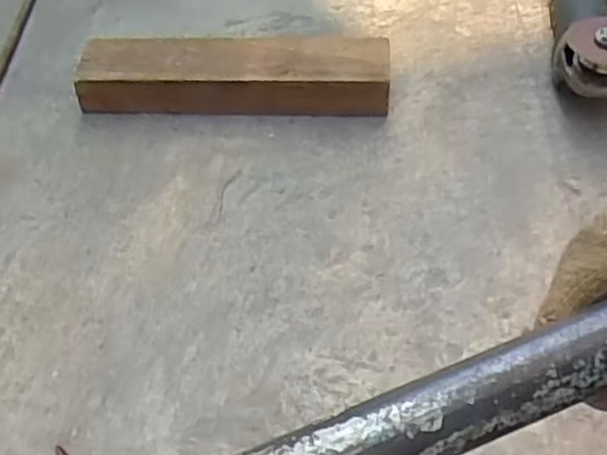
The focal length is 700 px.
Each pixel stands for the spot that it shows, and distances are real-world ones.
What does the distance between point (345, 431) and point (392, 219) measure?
1.459 feet

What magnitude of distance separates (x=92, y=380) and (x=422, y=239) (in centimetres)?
32.6

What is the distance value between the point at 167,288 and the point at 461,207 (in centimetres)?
29.5

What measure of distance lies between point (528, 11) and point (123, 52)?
501 millimetres

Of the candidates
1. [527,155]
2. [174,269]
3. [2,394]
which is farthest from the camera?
[527,155]

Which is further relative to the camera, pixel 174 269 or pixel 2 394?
pixel 174 269

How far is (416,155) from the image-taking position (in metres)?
0.733

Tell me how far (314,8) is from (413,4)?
5.00 inches

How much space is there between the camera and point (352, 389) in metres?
0.590

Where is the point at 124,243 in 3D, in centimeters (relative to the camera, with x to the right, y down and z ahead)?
(-17.6, 1.5, 67.8)

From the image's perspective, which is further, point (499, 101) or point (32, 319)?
point (499, 101)

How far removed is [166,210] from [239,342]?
0.546 ft

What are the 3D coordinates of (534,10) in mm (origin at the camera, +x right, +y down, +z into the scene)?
(288, -271, 868)

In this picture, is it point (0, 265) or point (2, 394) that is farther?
point (0, 265)

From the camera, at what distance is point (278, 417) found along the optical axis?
577 millimetres

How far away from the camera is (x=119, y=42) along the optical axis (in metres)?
0.772

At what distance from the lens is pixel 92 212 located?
701mm

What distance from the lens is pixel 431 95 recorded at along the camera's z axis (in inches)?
31.22

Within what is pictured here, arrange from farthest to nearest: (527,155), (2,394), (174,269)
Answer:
(527,155), (174,269), (2,394)

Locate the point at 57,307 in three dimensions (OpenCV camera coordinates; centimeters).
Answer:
(-22.7, 7.3, 64.1)

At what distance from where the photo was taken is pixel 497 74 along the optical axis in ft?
2.661

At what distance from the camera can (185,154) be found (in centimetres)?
74.1

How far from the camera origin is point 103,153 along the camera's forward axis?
0.748 metres
